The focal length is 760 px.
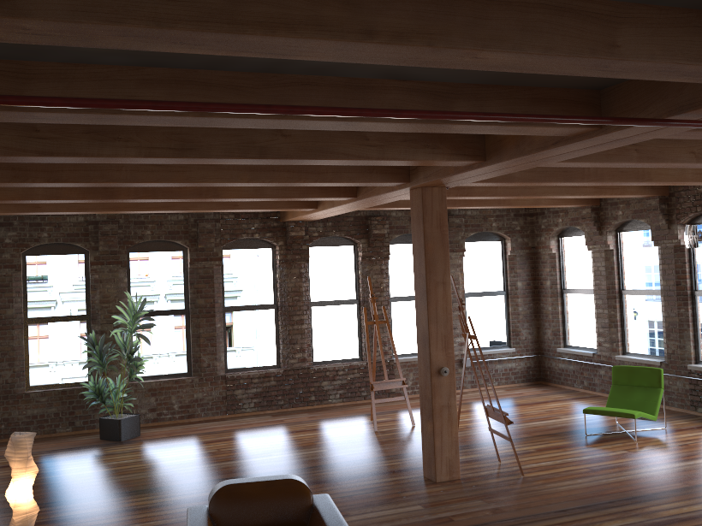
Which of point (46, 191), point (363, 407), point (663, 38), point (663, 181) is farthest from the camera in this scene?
point (363, 407)

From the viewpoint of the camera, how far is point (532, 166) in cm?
671

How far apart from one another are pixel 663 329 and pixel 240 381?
21.3 feet

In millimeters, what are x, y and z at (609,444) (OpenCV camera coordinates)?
(3126, 2191, 9335)

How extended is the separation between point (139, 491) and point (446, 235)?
423 cm

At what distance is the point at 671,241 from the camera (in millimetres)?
11160

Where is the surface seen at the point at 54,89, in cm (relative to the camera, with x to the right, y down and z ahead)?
(-155, -91, 389)

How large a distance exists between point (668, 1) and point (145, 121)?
2.73 metres

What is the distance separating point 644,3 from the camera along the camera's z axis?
137 inches

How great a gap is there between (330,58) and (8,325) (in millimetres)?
9282

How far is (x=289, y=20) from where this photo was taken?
2.84 meters

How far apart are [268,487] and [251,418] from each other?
21.3 ft

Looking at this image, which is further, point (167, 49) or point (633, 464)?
point (633, 464)

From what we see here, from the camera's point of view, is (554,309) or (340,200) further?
(554,309)

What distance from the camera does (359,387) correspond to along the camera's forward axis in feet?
42.2

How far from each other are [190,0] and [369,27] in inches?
27.7

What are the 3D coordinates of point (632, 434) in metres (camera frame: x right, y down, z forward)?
(3.56, 2.18, 9.79)

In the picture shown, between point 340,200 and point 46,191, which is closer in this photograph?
point 46,191

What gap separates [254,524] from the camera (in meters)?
5.40

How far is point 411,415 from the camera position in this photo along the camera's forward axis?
1087 cm

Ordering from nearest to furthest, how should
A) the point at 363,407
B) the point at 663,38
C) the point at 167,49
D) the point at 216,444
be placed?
1. the point at 167,49
2. the point at 663,38
3. the point at 216,444
4. the point at 363,407

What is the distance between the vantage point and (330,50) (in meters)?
3.04

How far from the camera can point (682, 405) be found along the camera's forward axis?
36.5 feet
